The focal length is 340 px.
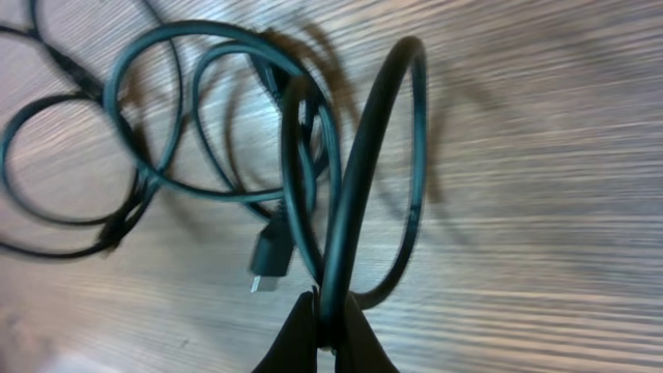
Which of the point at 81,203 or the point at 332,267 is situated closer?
the point at 332,267

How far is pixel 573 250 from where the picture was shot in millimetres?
129

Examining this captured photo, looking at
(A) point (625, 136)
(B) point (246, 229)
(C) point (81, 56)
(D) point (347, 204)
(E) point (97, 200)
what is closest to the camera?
(D) point (347, 204)

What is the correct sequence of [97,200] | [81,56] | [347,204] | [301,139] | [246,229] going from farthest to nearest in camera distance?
[97,200], [81,56], [246,229], [301,139], [347,204]

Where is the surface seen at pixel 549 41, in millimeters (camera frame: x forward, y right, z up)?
(113, 75, 49)

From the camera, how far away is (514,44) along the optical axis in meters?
0.12

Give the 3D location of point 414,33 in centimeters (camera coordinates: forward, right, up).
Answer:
(13.1, 3.4, 6.0)

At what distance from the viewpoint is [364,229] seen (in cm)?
17.0

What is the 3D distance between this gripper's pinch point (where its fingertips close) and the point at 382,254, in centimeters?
8.0

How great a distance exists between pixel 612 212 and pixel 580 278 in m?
0.03

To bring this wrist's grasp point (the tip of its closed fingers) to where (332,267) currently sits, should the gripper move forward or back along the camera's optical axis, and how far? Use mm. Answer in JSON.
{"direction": "back", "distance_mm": 18}

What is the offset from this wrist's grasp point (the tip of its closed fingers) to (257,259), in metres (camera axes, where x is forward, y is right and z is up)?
(0.074, -0.035, -0.002)

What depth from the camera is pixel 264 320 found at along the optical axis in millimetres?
230

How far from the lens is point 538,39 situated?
0.11 meters

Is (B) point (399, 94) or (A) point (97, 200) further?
(A) point (97, 200)

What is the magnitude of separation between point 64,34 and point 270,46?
0.18 metres

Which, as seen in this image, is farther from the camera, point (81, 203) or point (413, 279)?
point (81, 203)

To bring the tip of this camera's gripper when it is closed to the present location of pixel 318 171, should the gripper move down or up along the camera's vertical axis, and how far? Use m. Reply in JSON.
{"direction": "up", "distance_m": 0.042}

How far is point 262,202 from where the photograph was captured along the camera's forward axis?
0.19 meters

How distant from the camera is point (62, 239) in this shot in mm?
343

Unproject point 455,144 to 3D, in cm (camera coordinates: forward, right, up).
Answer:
(13.7, 5.2, 1.7)

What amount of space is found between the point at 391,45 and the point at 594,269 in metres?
0.12

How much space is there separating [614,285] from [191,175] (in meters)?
0.22

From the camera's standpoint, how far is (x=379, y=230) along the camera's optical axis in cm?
16.7

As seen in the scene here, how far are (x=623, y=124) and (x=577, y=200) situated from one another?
1.16 inches

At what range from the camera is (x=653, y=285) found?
0.12 m
